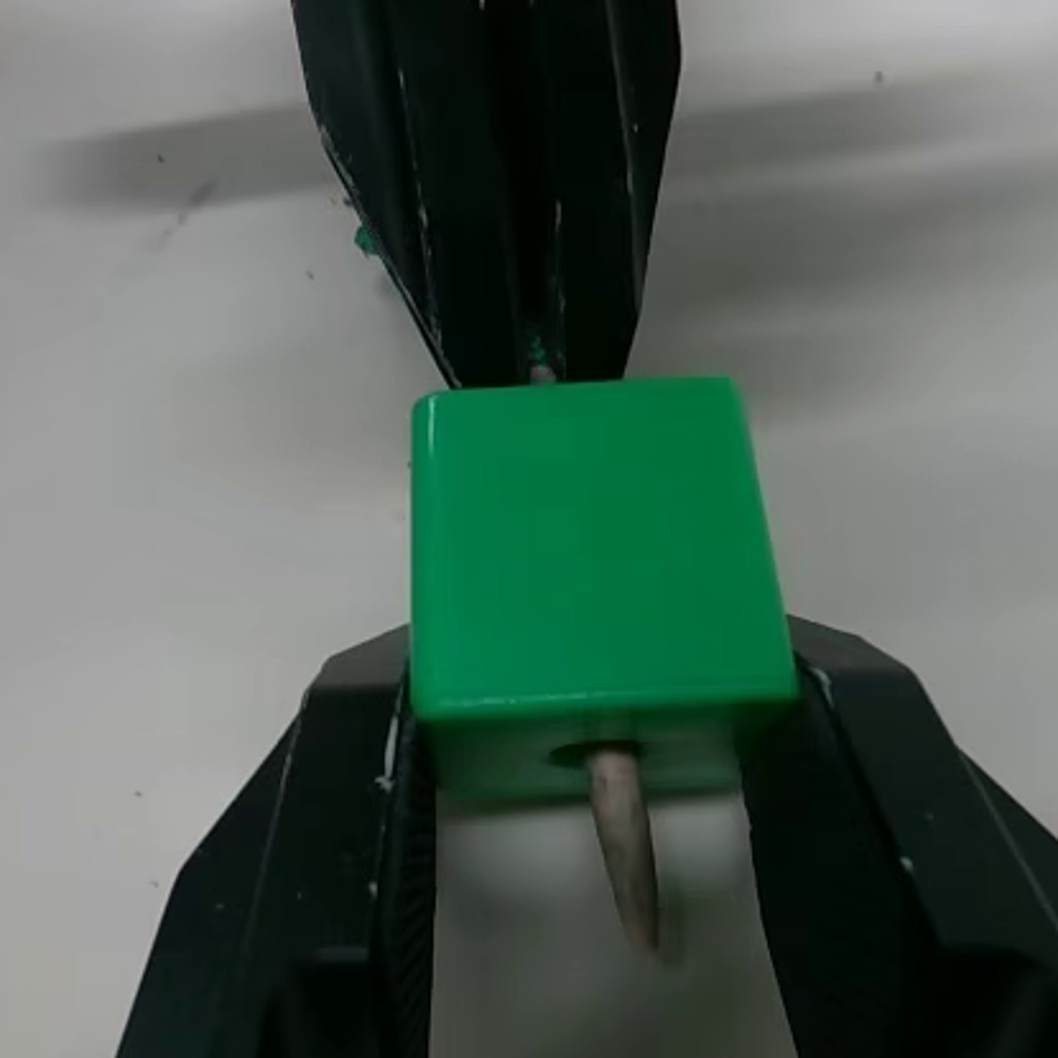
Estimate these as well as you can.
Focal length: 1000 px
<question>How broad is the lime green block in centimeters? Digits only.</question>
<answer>2.7</answer>
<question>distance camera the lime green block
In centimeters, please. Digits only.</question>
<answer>7.6</answer>
